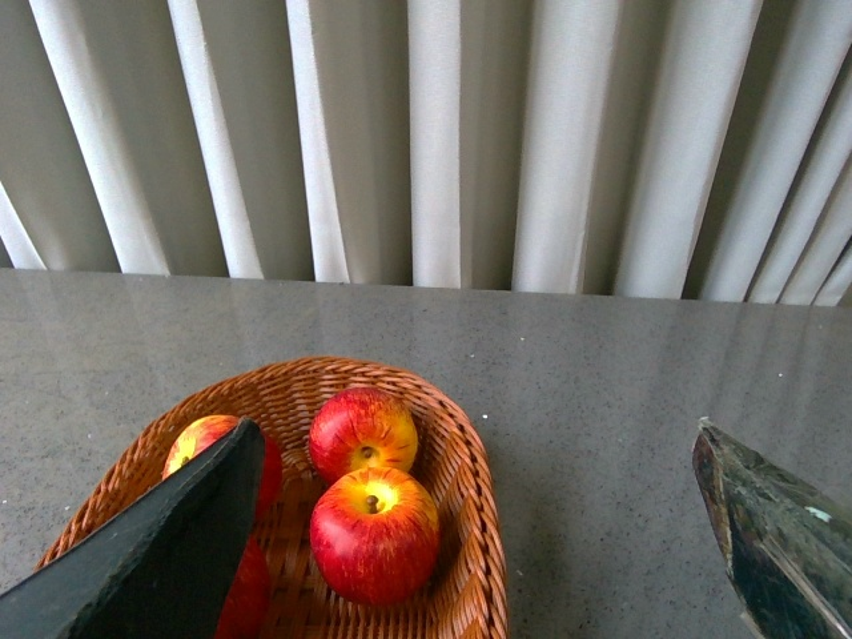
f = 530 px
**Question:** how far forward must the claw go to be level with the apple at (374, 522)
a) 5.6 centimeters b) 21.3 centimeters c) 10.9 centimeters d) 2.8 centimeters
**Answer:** c) 10.9 centimeters

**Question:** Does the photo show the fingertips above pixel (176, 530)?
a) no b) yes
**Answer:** b) yes

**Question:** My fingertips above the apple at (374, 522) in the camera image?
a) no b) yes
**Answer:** b) yes

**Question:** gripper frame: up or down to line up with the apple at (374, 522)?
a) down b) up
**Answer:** a) down

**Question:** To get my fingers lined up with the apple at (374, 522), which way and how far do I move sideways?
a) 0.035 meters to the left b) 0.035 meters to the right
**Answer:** a) 0.035 meters to the left

